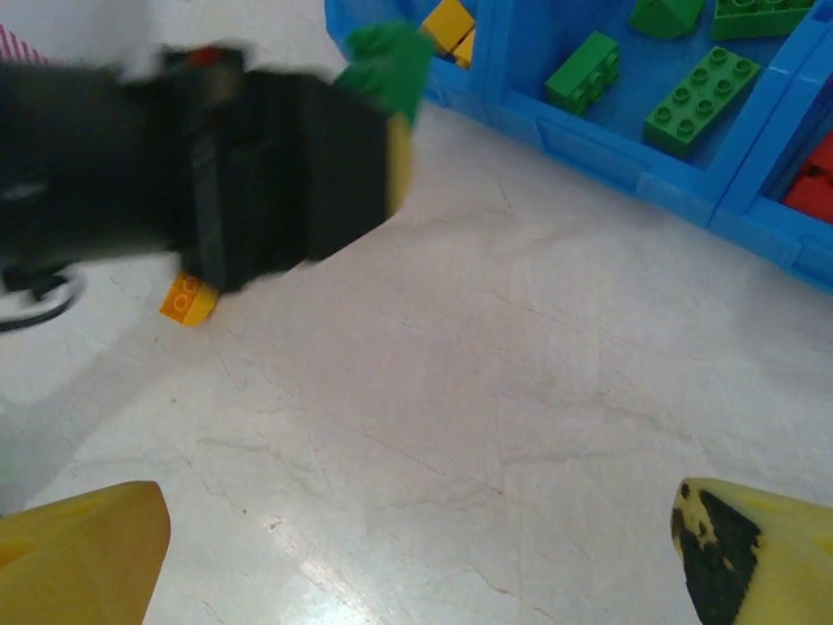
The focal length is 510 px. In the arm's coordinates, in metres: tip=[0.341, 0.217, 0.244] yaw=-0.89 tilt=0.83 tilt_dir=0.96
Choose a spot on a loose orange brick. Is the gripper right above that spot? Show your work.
Loose orange brick: pixel (189, 302)
Going straight down, the gripper lands at: (532, 495)
Error right in the picture ~ -0.253 m
Error up in the picture ~ 0.146 m
Picture right, in the arm's axes = (cos(yaw), sin(yaw)) = (cos(-0.89), sin(-0.89)) = (0.629, -0.777)
Picture up, in the arm's axes = (-sin(yaw), cos(yaw)) = (0.777, 0.629)
Move = error right * picture right + error up * picture up = -0.253 * (0.629, -0.777) + 0.146 * (0.777, 0.629) = (-0.046, 0.288) m
New position = tip + move = (0.341, 0.217) + (-0.046, 0.288) = (0.295, 0.505) m
Distance to move = sqrt((-0.046)**2 + 0.288**2) = 0.292 m
Lined up (within 0.02 m)? 0.292 >= 0.02, so no
